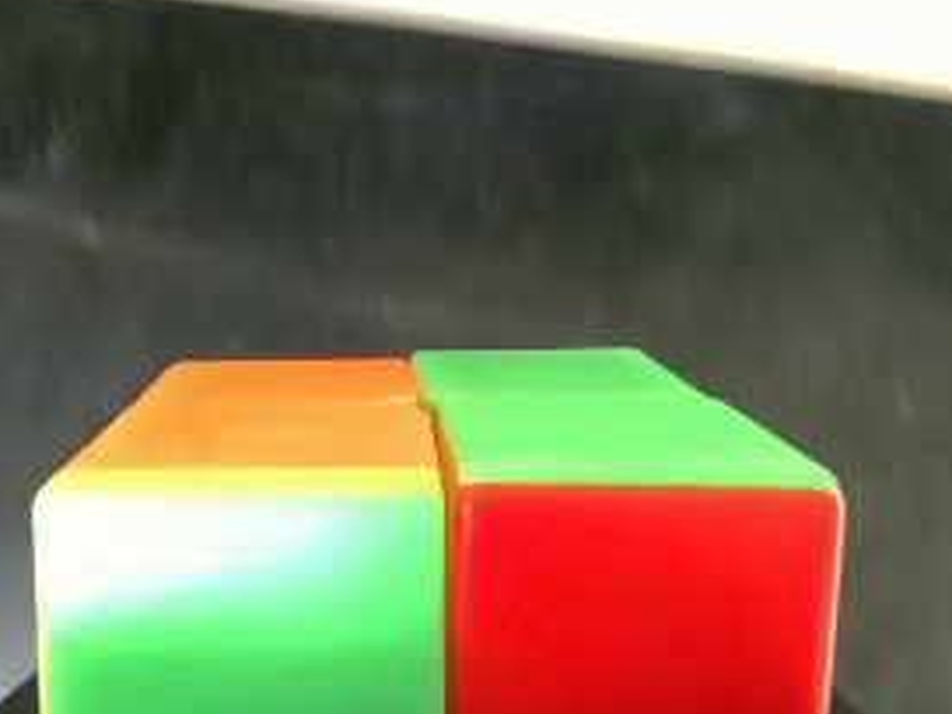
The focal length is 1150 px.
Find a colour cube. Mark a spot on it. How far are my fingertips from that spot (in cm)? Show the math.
Where the fingertips would meet: at (442, 671), depth ≈ 9.9 cm
Colour cube: at (439, 582), depth ≈ 7.3 cm
Forward = object depth - fingertip depth = 7.3 - 9.9 = -2.6 cm
Right of the fingertips ≈ 0.0 cm
Down from the fingertips ≈ -1.4 cm
Distance = √(forward² + right² + down²) = √((-2.6)² + 0.0² + (-1.4)²) = 3.0 cm
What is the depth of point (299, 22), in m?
0.27
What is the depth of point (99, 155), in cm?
25.4
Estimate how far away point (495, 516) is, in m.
0.07
